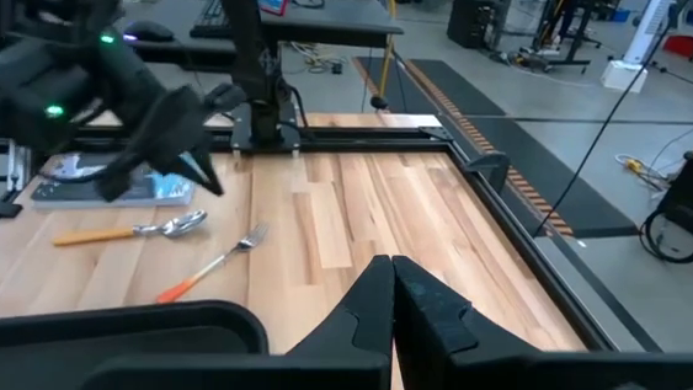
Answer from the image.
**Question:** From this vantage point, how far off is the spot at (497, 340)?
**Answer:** 0.062 meters.

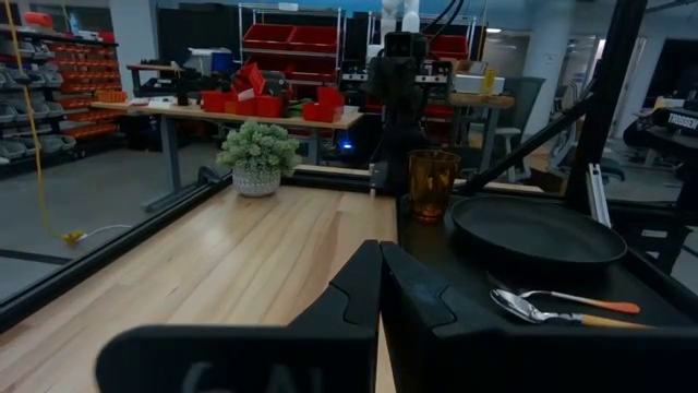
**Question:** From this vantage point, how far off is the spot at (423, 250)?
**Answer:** 0.547 meters.

